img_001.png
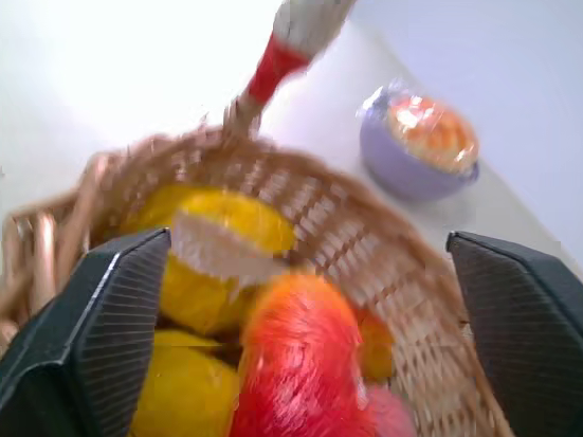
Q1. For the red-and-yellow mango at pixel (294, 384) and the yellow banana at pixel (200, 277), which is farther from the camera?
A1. The yellow banana

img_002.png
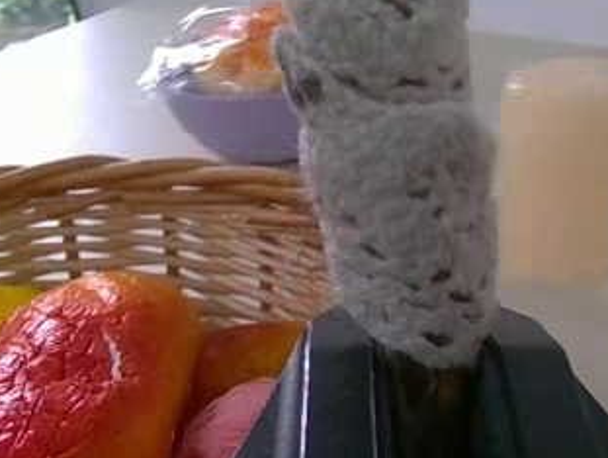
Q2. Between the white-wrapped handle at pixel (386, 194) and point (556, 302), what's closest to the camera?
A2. The white-wrapped handle at pixel (386, 194)

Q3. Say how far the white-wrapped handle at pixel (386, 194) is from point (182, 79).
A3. 40.1 cm

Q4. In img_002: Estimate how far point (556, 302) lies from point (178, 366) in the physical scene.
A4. 20.1 cm

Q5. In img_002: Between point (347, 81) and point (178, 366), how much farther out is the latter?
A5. 11.9 cm

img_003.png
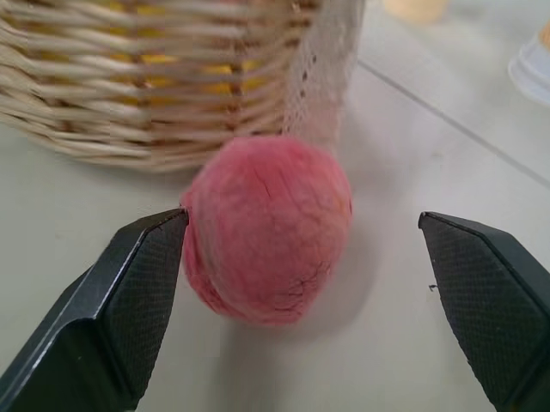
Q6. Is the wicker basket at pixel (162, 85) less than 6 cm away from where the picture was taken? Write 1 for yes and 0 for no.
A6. 0

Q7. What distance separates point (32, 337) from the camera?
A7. 5.4 cm

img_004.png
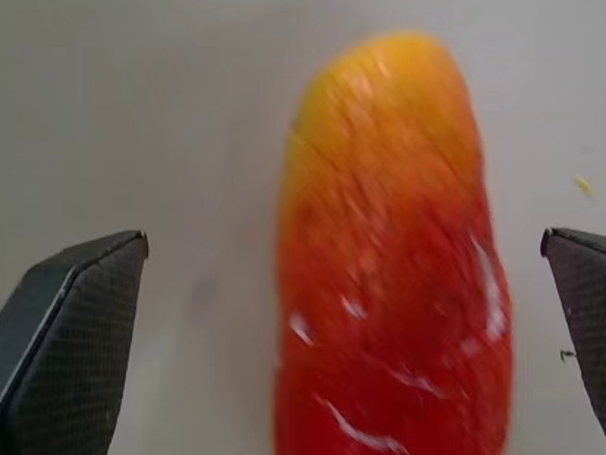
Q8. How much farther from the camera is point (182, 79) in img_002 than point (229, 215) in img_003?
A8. 35.9 cm

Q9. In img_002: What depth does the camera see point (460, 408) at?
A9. 7.5 cm

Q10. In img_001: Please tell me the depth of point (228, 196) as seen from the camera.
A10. 20.0 cm

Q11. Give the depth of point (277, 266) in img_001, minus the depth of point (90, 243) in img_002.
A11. -4.1 cm

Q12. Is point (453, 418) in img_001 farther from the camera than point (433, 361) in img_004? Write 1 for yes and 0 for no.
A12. 1

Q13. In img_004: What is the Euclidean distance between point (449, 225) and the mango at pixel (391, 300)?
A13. 2.0 cm

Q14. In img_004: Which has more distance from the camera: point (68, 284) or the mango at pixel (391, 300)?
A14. The mango at pixel (391, 300)

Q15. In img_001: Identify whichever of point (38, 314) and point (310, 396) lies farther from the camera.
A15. Point (310, 396)

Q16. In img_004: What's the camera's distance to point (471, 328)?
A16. 10.8 cm

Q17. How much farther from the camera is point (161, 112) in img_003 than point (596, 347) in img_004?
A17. 3.4 cm

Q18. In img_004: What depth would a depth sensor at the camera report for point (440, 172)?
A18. 12.0 cm

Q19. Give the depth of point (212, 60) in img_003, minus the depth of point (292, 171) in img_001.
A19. -10.7 cm

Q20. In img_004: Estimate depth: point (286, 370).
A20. 10.5 cm

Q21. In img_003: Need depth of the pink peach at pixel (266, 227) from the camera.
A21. 9.3 cm

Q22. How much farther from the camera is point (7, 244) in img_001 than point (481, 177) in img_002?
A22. 4.5 cm

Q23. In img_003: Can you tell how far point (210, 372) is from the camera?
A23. 11.0 cm

